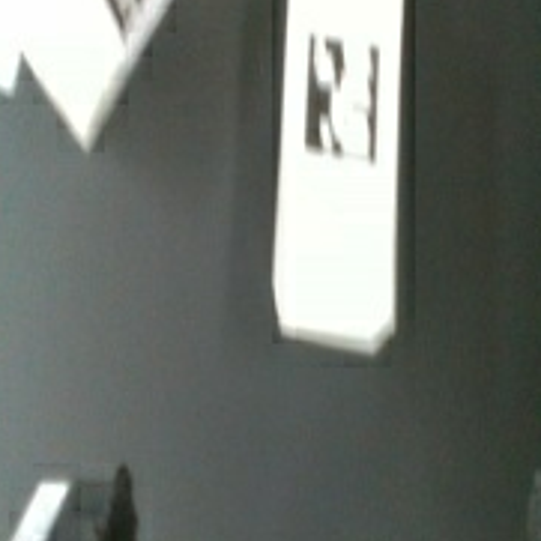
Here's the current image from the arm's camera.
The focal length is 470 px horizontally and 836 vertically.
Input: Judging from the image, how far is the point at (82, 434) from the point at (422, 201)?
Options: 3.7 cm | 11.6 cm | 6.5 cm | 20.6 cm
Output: 11.6 cm
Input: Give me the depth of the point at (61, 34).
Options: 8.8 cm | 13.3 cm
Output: 13.3 cm
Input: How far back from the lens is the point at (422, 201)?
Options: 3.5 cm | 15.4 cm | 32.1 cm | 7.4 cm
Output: 15.4 cm
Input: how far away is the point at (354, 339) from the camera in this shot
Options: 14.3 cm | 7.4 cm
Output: 14.3 cm
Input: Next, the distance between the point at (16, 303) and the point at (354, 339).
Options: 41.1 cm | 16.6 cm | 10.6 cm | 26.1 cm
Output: 10.6 cm
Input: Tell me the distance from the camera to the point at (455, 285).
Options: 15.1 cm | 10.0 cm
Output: 15.1 cm
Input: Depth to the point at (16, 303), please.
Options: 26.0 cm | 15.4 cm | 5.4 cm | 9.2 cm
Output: 15.4 cm
